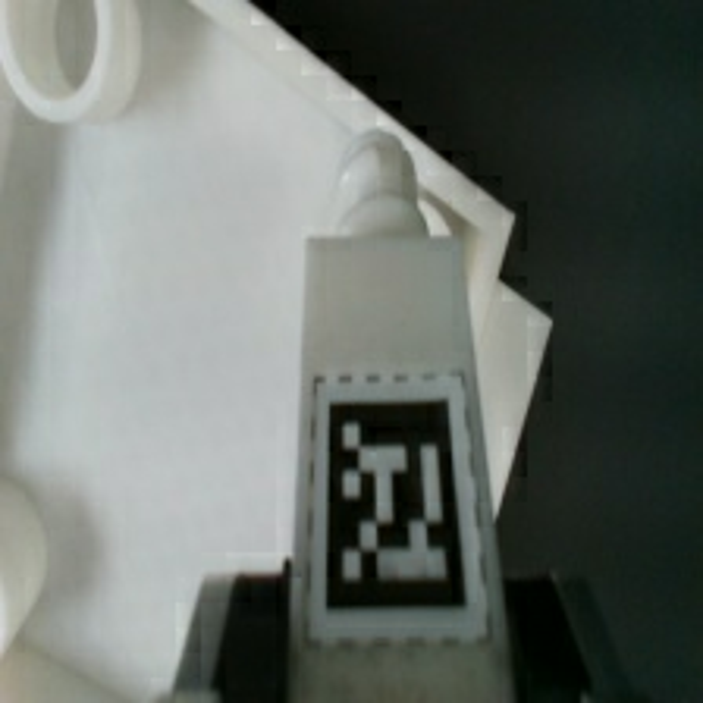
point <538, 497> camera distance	8in
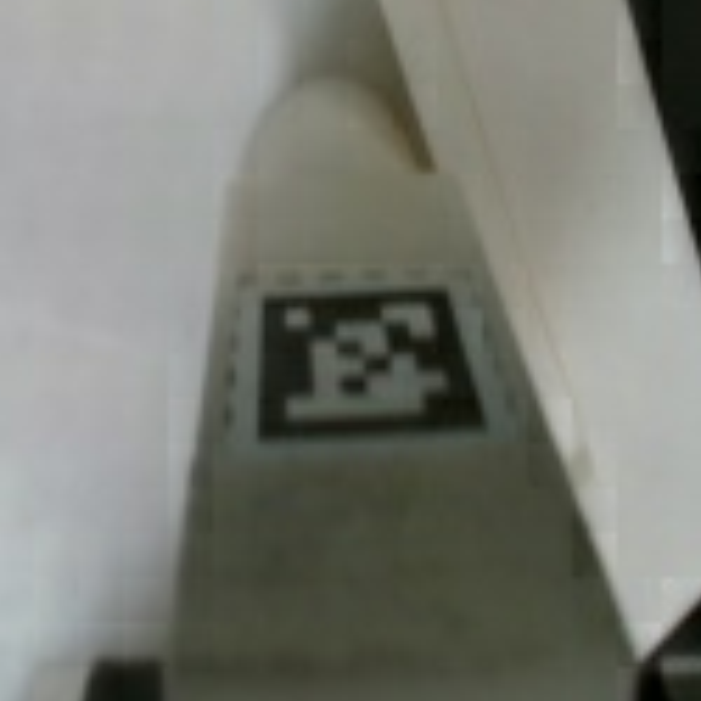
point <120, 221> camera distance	6in
